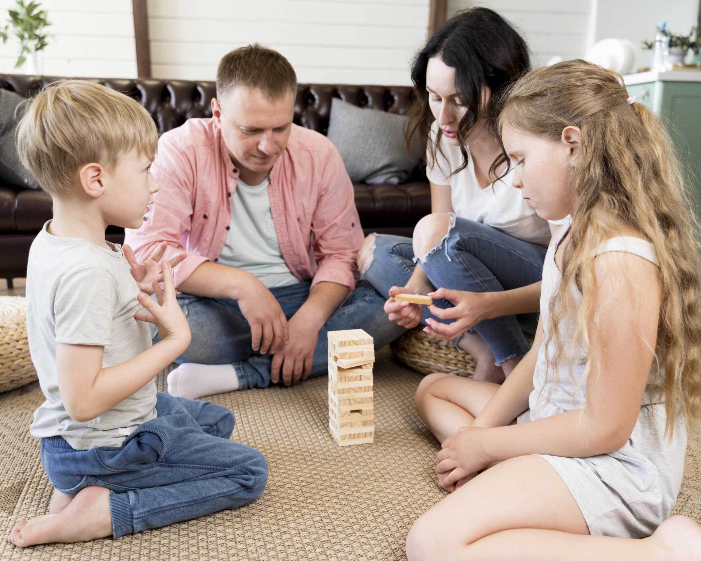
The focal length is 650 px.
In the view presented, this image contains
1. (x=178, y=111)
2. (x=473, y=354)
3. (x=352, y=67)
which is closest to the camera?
(x=473, y=354)

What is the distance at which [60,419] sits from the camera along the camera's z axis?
3.29ft

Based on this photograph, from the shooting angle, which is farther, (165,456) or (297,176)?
(297,176)

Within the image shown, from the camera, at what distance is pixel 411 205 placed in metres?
2.60

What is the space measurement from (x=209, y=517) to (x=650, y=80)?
244 cm

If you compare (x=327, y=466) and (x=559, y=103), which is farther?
(x=327, y=466)

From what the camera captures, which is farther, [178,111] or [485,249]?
[178,111]

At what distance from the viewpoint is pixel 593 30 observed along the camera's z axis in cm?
444

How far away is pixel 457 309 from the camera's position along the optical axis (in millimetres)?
1331

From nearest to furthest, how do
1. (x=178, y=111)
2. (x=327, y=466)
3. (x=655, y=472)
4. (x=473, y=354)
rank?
(x=655, y=472) < (x=327, y=466) < (x=473, y=354) < (x=178, y=111)

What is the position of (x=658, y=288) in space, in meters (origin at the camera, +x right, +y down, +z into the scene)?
(0.42, 0.01, 0.89)

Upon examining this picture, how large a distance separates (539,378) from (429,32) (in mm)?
3517

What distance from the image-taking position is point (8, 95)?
101 inches

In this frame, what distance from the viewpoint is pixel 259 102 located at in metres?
1.47

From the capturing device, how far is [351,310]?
5.62ft

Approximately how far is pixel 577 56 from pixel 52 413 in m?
4.48

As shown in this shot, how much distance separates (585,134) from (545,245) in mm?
670

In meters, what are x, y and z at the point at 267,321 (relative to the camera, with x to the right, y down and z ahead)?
(-0.19, 0.10, 1.51)

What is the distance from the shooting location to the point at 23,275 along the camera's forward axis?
2375mm

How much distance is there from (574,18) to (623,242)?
4.12 m

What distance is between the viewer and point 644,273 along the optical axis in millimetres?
875

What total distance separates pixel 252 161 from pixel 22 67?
2.88 meters

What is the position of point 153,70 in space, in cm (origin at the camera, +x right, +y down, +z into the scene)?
(-119, -127, 392)
